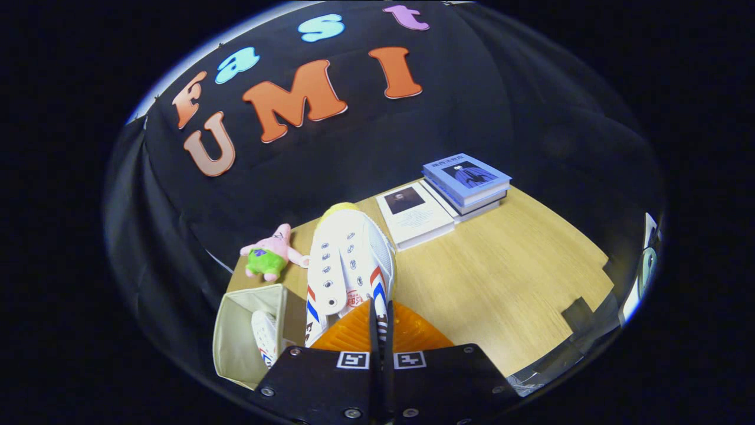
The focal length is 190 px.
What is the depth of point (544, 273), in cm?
27.8
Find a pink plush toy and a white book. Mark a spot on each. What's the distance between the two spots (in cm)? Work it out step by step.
Pink plush toy: at (273, 254), depth ≈ 49.2 cm
White book: at (414, 215), depth ≈ 52.8 cm
Gap in the image plane ≈ 42.7 cm
Depth gap = 52.8 − 49.2 = 3.6 cm
Total distance = √(gap in the image plane² + depth gap²) = √(42.7² + 3.6²) = 42.9 cm
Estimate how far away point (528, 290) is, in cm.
26.8
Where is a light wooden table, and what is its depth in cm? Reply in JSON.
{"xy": [506, 265], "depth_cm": 33.7}
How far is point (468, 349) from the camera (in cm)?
6.3
